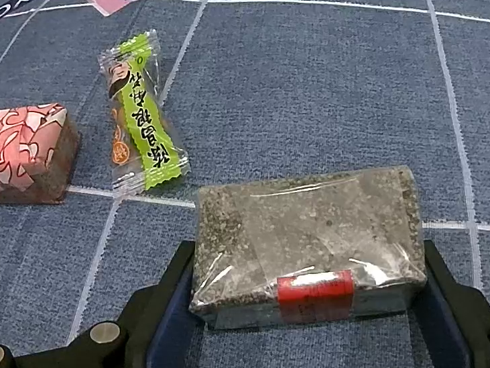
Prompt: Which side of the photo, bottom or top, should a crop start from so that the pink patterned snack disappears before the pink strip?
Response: bottom

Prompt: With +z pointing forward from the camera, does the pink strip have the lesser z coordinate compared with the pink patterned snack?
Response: no

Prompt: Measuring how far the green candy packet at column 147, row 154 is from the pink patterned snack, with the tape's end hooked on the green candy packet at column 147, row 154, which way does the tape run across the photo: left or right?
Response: left

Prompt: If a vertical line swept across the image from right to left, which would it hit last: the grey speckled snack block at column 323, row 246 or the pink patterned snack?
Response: the pink patterned snack

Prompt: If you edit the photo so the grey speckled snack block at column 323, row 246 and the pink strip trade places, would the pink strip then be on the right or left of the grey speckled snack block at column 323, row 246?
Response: right

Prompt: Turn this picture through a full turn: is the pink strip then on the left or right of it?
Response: left

